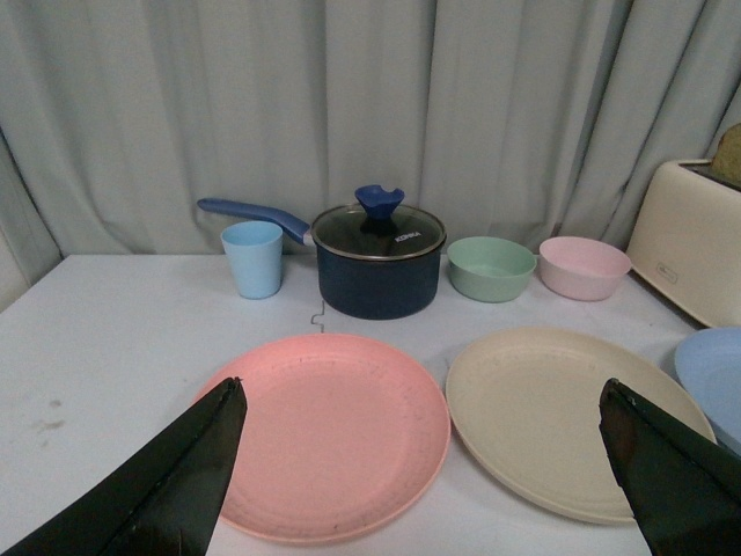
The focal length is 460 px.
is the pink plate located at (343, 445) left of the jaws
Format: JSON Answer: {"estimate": true}
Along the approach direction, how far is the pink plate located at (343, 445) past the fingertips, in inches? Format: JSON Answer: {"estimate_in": 8.0}
